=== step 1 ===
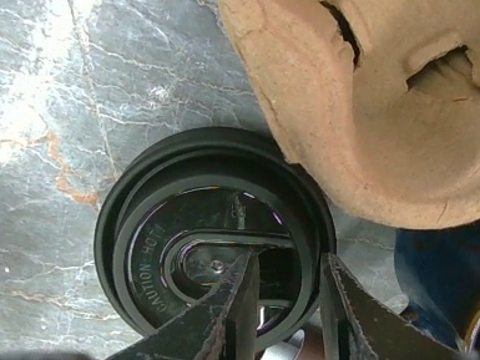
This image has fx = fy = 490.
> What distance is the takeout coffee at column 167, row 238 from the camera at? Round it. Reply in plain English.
Somewhere near 0.17 m.
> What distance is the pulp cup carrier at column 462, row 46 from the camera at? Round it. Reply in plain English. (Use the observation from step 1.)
It's 0.15 m away.
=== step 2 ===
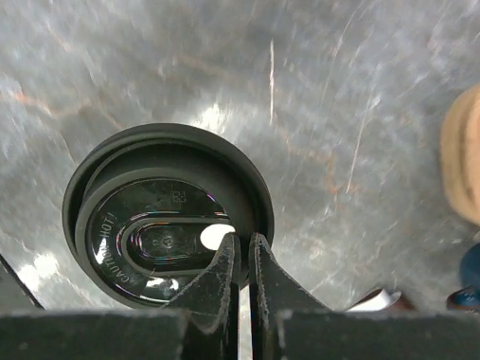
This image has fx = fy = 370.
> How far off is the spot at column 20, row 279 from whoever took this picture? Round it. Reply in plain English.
That's 0.37 m.
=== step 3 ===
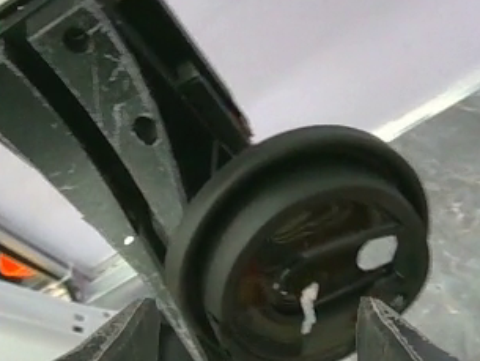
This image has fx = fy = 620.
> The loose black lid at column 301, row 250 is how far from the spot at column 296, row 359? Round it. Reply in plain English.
Around 0.04 m.
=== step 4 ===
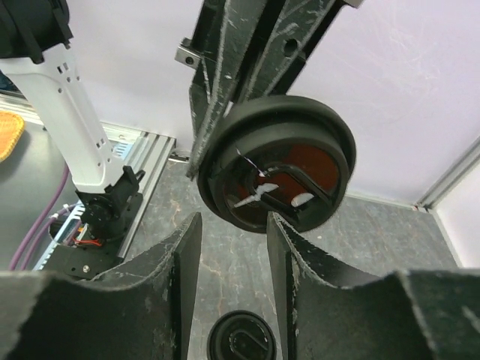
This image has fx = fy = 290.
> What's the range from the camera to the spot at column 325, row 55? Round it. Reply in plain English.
Around 0.59 m.
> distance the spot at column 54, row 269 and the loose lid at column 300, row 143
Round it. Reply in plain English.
~0.50 m
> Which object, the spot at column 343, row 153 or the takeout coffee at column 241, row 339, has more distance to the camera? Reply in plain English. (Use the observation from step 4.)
The takeout coffee at column 241, row 339 is the more distant one.
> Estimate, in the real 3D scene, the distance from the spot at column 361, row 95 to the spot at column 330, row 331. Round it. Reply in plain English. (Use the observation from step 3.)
Estimated: 0.56 m.
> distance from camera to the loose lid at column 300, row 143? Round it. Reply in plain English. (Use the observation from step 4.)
About 0.14 m.
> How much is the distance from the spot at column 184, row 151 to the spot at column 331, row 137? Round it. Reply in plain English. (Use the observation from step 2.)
That's roughly 0.21 m.
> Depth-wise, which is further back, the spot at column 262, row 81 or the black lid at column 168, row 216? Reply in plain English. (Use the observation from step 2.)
The spot at column 262, row 81 sits farther back.
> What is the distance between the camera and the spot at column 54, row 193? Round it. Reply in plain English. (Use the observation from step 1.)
Around 0.19 m.
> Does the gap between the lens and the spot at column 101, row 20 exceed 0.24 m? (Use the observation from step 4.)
Yes.
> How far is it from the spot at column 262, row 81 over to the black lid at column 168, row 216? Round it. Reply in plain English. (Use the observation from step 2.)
Around 0.21 m, point to point.
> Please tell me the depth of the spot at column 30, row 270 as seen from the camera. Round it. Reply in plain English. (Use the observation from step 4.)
Depth: 0.47 m.
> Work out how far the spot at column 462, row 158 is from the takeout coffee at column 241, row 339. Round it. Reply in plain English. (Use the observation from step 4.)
Roughly 0.70 m.
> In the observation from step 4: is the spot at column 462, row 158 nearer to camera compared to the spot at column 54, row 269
No.
